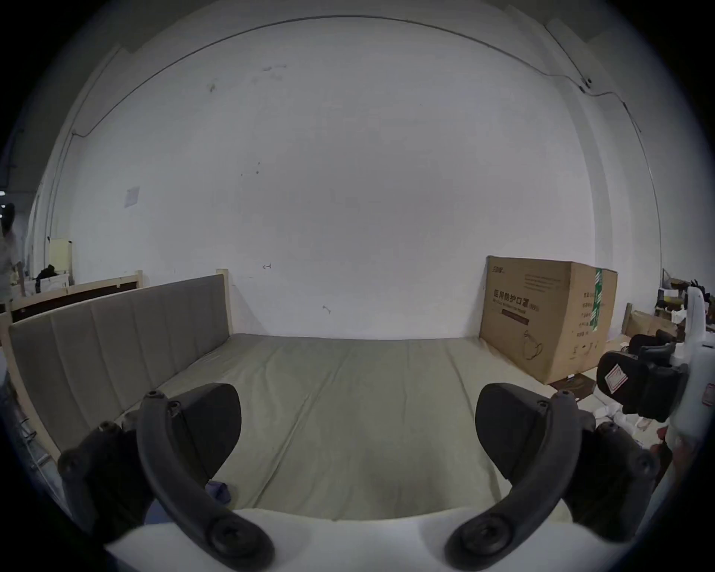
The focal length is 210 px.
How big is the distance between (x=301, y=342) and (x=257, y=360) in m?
0.288

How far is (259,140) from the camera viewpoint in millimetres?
982

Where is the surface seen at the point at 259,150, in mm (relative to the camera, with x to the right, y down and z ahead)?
(-581, -804, 992)

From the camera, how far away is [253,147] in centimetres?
98.7

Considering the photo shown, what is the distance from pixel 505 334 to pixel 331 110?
1587 mm

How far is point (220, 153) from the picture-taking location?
0.981m

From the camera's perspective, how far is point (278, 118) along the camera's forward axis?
961mm

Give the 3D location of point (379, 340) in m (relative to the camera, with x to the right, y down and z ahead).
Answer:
(0.116, 0.292, 1.122)

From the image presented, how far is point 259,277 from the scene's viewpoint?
110.2cm

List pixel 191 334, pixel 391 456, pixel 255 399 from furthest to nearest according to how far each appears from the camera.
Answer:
pixel 191 334 > pixel 255 399 > pixel 391 456

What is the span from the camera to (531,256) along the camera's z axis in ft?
3.548

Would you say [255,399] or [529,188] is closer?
[255,399]

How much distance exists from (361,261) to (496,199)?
3.015 ft

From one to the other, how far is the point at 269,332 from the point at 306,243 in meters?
0.556

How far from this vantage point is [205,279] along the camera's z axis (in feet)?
2.903

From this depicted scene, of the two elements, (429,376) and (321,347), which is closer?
(429,376)

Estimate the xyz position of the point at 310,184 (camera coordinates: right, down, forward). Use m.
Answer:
(-0.256, -0.551, 1.034)

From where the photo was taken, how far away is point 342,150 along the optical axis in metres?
1.008

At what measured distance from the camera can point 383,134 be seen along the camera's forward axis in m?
0.994

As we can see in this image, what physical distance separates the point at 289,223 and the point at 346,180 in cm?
38.7

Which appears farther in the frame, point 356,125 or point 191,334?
point 356,125

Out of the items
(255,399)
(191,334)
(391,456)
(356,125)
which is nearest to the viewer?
(391,456)

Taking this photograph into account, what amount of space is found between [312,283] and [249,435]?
0.806 m
